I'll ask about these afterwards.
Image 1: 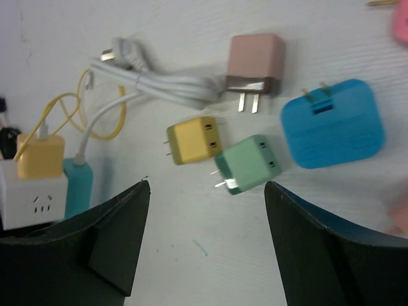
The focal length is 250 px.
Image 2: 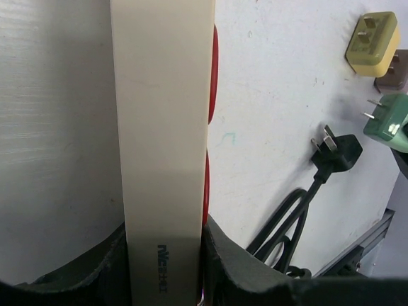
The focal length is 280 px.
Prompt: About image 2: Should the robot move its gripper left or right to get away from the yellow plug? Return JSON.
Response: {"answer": "left"}

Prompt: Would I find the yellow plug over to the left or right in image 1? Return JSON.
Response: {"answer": "left"}

